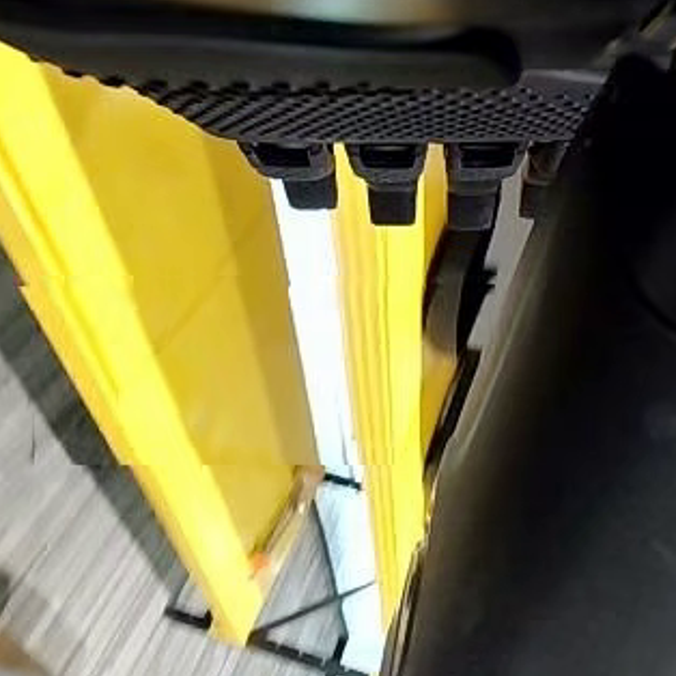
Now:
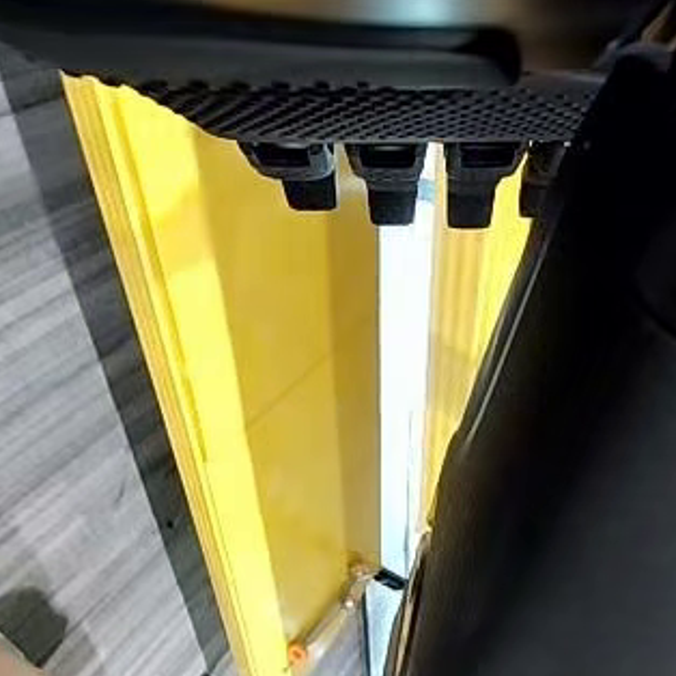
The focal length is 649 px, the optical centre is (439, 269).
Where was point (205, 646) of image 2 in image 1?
[165, 578]
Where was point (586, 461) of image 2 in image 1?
on the gripper
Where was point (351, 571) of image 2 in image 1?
[296, 479]
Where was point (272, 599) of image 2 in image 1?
[221, 515]
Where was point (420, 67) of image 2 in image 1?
on the gripper
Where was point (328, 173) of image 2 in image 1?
on the gripper
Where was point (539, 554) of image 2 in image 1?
on the gripper
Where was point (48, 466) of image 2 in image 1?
out of view
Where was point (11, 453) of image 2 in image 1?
out of view
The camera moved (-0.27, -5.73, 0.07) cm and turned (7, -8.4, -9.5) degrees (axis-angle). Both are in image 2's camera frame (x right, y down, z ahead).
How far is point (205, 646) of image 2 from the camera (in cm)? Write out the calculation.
In image 1: (165, 578)
Lens distortion: small
Without the rotation = (165, 578) rotated by (-7, 8.4, 9.5) degrees = (205, 617)
Disparity in y = 617 - 646 = -29 px
Pixels from centre = 617 - 269 = 348 px
Depth = (focal length * move down - pixels from centre * move ahead) / disparity = (649 * (-5.73) - 348 * 0.07) / (-29) = (-3718.77 - 24.36) / (-29) = -3743.13 / (-29) = 129.1 cm
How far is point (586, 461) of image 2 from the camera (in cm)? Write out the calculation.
In image 1: it moves with the camera, so can't triangulate
Depth by eye: about 6.1 cm
